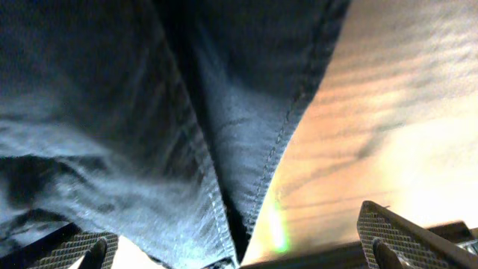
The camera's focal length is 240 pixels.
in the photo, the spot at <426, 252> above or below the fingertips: below
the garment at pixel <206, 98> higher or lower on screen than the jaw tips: higher
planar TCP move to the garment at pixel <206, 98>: 7 millimeters to the left, then 53 millimeters up
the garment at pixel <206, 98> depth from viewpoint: 62 millimeters
